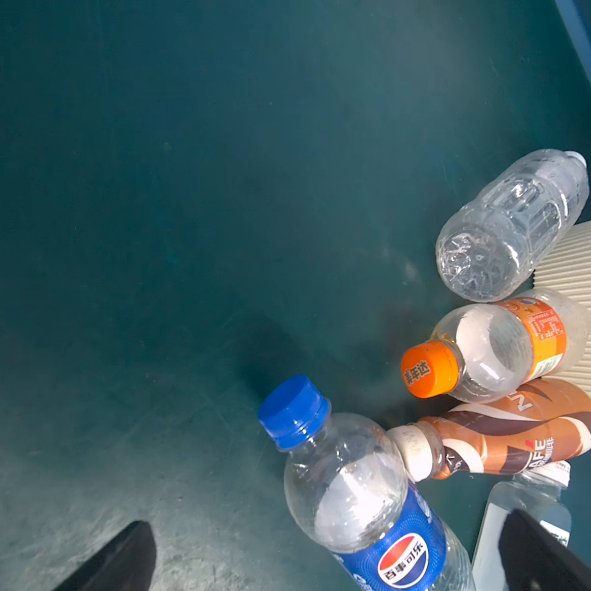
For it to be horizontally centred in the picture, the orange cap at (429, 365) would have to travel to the left.
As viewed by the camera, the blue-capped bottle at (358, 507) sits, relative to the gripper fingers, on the right.
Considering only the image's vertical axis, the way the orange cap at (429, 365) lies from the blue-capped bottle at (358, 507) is up.
